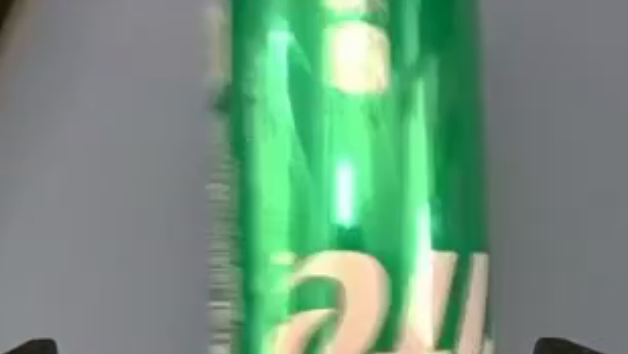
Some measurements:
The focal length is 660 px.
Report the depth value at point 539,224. 0.219 meters
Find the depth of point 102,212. 0.211 meters
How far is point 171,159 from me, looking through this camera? 0.216 meters
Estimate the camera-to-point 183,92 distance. 0.219 meters
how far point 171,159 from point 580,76 0.136 meters
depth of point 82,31 0.221 meters
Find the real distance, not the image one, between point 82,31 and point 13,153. 0.047 meters
